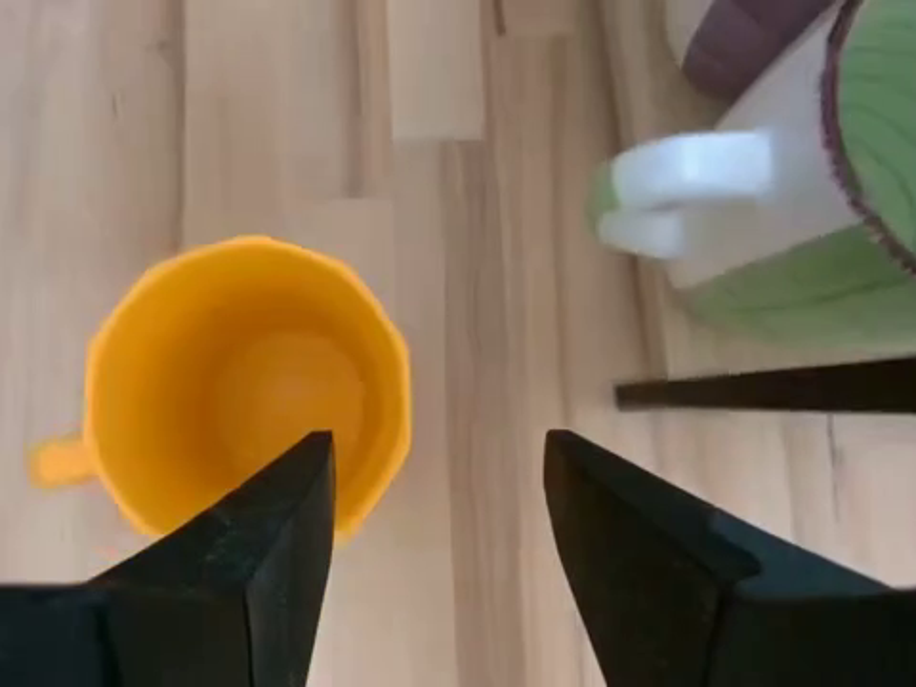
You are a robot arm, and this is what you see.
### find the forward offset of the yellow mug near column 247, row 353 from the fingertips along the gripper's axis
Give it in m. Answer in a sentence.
The gripper's remaining advance to be level with the yellow mug near column 247, row 353 is 0.144 meters.

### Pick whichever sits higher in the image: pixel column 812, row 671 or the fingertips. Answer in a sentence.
The fingertips are higher in the image.

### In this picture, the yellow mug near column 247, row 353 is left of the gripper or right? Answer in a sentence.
Compared with the jaws, the yellow mug near column 247, row 353 is off to the left.

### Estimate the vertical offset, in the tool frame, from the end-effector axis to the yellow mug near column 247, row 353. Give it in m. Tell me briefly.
You'd move 0.038 meters down.

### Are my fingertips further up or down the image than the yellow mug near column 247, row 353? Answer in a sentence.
In the image, the fingertips appear further down.

